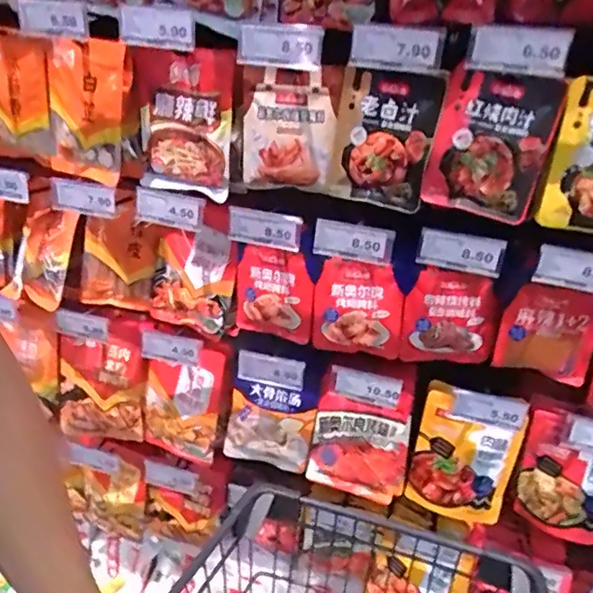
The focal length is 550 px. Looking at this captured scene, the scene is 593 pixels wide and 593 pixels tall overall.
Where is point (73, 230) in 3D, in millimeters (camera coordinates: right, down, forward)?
(-371, -109, 914)

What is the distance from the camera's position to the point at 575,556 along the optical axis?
91.7 centimetres

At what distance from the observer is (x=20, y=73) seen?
851mm

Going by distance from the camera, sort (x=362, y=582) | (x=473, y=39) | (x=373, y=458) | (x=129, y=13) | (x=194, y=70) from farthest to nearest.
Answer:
(x=362, y=582) > (x=373, y=458) > (x=194, y=70) > (x=129, y=13) > (x=473, y=39)

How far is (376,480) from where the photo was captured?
0.86 metres

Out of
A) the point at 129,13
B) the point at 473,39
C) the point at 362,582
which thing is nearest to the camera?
the point at 473,39

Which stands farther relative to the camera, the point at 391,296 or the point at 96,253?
the point at 96,253

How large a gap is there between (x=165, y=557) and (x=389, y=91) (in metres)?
1.06

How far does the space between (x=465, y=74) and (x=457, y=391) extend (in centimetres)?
42.9

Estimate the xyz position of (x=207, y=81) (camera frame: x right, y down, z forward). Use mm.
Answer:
(-126, -304, 778)

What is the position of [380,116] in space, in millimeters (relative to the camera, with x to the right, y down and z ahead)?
(109, -233, 715)

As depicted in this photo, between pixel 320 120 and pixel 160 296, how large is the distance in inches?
15.92

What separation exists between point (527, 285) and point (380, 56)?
1.171 feet

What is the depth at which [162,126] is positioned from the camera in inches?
32.51

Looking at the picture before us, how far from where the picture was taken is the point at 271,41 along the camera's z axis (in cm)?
65.6

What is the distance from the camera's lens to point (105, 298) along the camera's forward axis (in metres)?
0.95

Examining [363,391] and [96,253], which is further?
[96,253]

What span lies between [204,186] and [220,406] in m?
0.37

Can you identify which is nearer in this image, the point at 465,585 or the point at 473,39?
the point at 473,39

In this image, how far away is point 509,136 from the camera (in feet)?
2.22

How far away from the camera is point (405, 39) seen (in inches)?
24.64

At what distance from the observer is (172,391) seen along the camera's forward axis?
94.5 cm

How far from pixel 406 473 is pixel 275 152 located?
1.756 ft
